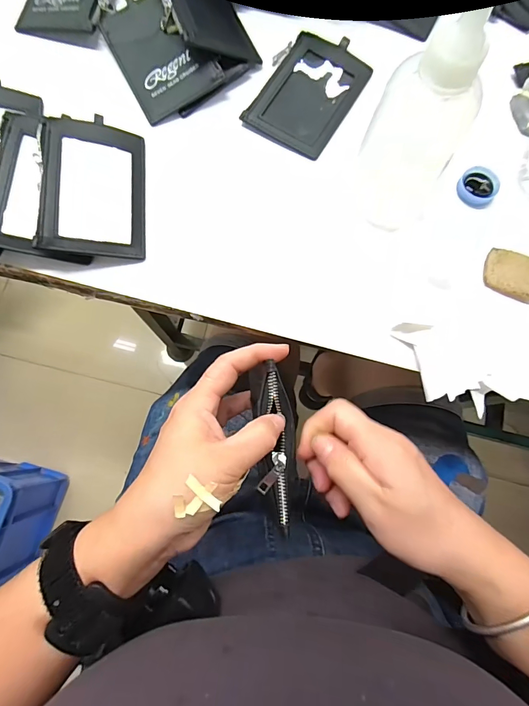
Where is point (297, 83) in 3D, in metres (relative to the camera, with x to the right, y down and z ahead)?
(0.028, -0.231, 0.315)

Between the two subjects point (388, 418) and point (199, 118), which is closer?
point (199, 118)

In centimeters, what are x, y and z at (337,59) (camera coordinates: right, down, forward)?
(6.4, -25.6, 32.1)

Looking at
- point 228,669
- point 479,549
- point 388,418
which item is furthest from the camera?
point 388,418

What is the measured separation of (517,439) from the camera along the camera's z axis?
0.87 m

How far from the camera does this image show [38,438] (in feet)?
3.38

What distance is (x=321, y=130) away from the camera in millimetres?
306

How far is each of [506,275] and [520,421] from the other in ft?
2.98

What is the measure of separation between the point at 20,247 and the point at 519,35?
471 mm

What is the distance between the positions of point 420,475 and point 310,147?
0.26 meters

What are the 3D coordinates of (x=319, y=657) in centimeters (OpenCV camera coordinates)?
(2.5, 14.0, 16.9)

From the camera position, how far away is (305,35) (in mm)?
327

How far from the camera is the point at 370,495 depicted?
0.20m

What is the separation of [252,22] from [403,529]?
0.43 metres

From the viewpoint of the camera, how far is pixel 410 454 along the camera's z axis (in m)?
0.21

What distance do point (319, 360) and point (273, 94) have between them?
56.4 cm

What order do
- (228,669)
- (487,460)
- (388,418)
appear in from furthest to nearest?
(487,460) > (388,418) > (228,669)

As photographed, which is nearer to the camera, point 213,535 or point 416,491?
point 416,491

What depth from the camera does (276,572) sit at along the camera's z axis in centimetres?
26.2

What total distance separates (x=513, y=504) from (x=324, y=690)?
115.5 cm

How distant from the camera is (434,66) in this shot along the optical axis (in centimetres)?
19.3

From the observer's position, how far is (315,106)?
312mm

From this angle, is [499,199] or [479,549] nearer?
[479,549]
